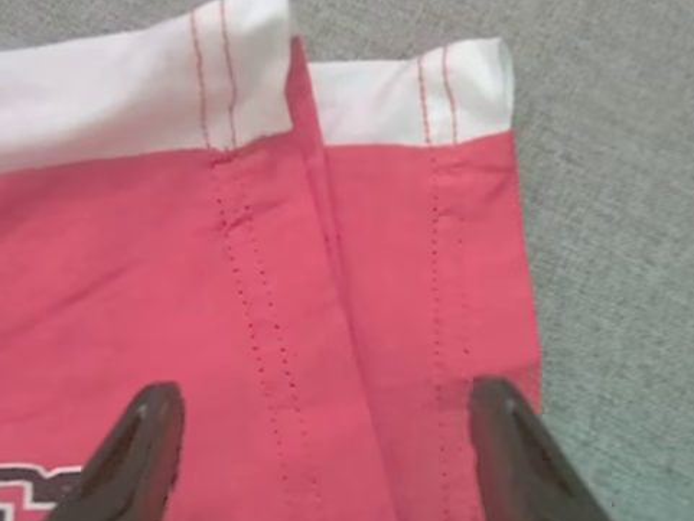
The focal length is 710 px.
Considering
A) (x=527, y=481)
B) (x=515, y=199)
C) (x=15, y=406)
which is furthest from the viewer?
(x=515, y=199)

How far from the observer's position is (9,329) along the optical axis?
5.17 inches

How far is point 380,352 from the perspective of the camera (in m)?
0.13

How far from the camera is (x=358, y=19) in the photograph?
0.529ft

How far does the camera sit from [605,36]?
0.525 feet

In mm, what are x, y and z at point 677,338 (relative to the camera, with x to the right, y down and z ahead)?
(60, 14, 131)

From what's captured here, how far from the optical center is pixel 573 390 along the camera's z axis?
127 mm

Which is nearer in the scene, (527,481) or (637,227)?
(527,481)

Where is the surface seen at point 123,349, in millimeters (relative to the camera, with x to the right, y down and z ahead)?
(-42, 17, 129)

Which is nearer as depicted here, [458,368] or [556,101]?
[458,368]

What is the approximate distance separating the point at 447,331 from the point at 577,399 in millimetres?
26

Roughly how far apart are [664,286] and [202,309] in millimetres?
87

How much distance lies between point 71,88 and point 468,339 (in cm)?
8.9

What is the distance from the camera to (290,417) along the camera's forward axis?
12.3cm

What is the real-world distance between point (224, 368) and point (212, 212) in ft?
0.10

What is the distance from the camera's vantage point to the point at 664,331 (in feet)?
0.43

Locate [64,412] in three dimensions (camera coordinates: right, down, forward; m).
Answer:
(-0.050, 0.027, 0.122)

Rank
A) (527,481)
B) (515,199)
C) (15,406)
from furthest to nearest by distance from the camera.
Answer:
(515,199)
(15,406)
(527,481)

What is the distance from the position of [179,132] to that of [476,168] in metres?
0.06

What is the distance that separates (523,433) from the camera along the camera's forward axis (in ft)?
0.29

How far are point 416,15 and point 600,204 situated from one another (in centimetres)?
5.8

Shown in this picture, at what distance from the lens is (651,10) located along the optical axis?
0.16 metres
